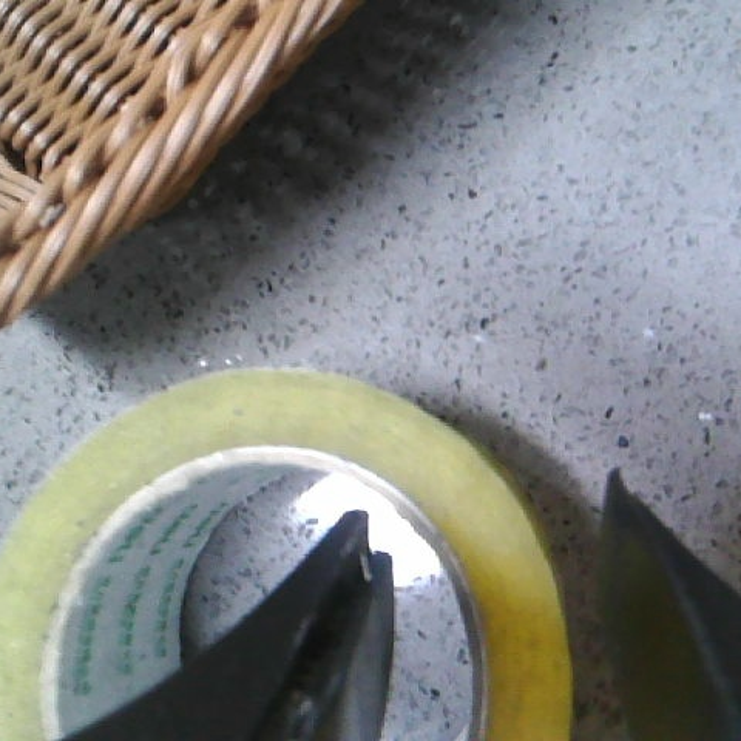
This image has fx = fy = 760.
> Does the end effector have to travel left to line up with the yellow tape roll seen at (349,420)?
yes
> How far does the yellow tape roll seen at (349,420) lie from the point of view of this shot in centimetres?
14
